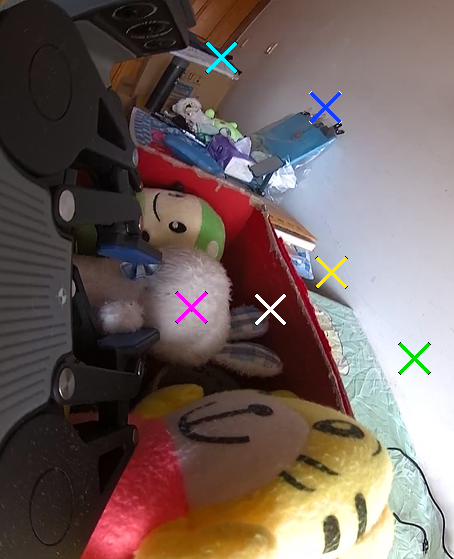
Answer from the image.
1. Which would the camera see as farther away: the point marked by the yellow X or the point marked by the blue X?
The farther one is the point marked by the blue X.
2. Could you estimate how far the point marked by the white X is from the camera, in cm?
23.0 cm, roughly.
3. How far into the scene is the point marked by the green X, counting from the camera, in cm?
It's 47.0 cm away.
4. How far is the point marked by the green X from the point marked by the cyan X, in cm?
My estimate is 134.2 cm.
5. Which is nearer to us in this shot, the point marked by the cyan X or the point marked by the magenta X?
The point marked by the magenta X is the nearer one.
